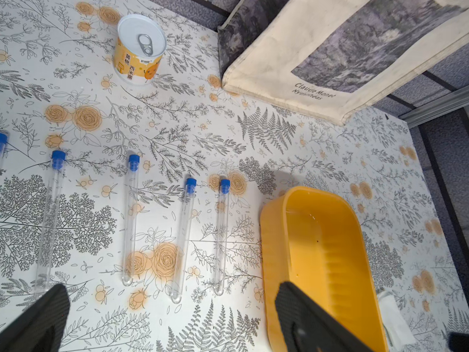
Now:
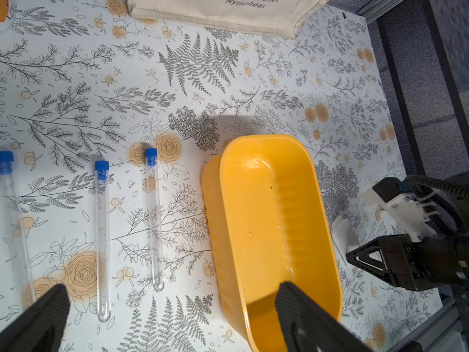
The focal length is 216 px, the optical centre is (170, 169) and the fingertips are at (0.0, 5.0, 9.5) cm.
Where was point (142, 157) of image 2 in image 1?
[217, 185]
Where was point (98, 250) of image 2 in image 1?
[178, 245]
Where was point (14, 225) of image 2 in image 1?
[129, 206]
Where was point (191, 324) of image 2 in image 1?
[239, 339]
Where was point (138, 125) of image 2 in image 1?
[218, 161]
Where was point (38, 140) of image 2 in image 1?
[153, 155]
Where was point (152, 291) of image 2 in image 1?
[212, 294]
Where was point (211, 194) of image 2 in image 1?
[270, 226]
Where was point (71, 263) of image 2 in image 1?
[158, 248]
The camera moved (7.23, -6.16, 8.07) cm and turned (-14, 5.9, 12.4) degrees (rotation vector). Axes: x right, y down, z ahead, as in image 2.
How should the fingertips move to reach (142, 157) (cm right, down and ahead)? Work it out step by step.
In image 1: (217, 185)
Lens distortion: small
Without the rotation = (217, 185) rotated by (14, -5.9, -12.4) degrees = (191, 124)
Disparity in x = 191 - 142 = 49 px
Pixels from centre = 191 - 170 = 21 px
Depth = (focal length * move right - pixels from centre * move ahead) / disparity = (216 * 7.23 - 21 * 8.07) / 49 = (1561.68 - 169.47) / 49 = 1392.21 / 49 = 28.4 cm
Right of the camera = (x - centre x) * depth / focal length = (142 - 170) * 28.4 / 216 = -3.7 cm
Down from the camera = (y - centre y) * depth / focal length = (157 - 169) * 28.4 / 216 = -1.6 cm
From the fingertips = (right, down, depth) - fingertips = (-3.7, -1.6, 28.4) - (0.0, 5.0, 9.5) = (-3.7, -6.6, 18.9) cm
Would the fingertips close on that exact spot? no
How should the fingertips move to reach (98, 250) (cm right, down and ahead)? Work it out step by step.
In image 1: (178, 245)
Lens distortion: small
Without the rotation = (178, 245) rotated by (14, -5.9, -12.4) degrees = (166, 189)
Disparity in x = 166 - 98 = 68 px
Pixels from centre = 166 - 170 = -4 px
Depth = (focal length * move right - pixels from centre * move ahead) / disparity = (216 * 7.23 - (-4) * 8.07) / 68 = (1561.68 - (-32.28)) / 68 = 1593.96 / 68 = 23.4 cm
Right of the camera: about -7.8 cm
Down from the camera: about 8.2 cm
From the fingertips = (right, down, depth) - fingertips = (-7.8, 8.2, 23.4) - (0.0, 5.0, 9.5) = (-7.8, 3.2, 13.9) cm
Would the fingertips close on that exact spot? no
